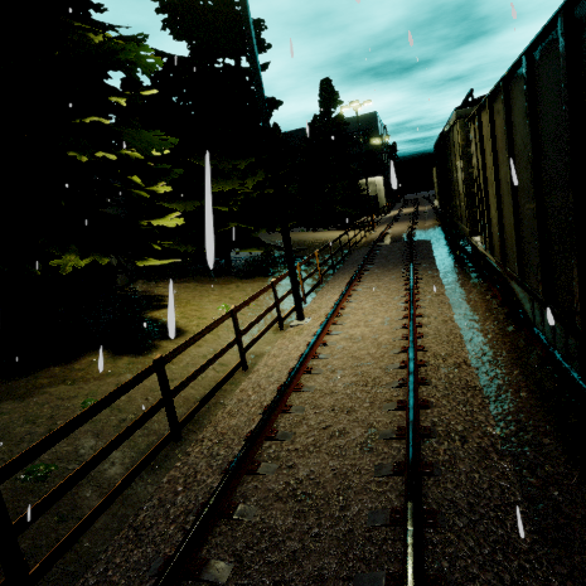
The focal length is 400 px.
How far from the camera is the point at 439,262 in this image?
15915 mm

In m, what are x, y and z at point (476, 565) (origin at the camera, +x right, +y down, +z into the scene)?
(1.52, 2.23, 3.35)

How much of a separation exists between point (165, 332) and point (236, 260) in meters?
11.0

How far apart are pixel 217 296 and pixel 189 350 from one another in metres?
4.81

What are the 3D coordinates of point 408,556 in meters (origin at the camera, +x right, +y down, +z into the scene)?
(0.94, 2.11, 3.30)

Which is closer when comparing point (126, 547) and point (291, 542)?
point (291, 542)

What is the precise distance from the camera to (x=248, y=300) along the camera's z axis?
9393mm

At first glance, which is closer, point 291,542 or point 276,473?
point 291,542

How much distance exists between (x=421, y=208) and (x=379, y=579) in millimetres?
53732

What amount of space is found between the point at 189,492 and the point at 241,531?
1080mm

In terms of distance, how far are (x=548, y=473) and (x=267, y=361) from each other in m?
5.76

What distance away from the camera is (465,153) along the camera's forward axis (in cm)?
1033

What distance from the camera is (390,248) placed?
70.5 ft

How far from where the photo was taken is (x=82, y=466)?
4.76 meters

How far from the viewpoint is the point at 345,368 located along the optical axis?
24.9 feet

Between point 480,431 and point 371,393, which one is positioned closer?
point 480,431

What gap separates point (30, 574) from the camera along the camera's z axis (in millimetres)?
4120

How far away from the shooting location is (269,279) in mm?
16371

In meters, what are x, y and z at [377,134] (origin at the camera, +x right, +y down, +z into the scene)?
(13.27, -24.82, 61.22)

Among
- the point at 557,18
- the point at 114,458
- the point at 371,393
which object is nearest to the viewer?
the point at 557,18

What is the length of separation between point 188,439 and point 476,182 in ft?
26.2

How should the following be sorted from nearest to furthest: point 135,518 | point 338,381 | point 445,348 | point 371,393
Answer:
point 135,518 < point 371,393 < point 338,381 < point 445,348

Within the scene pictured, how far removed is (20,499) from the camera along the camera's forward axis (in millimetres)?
4949
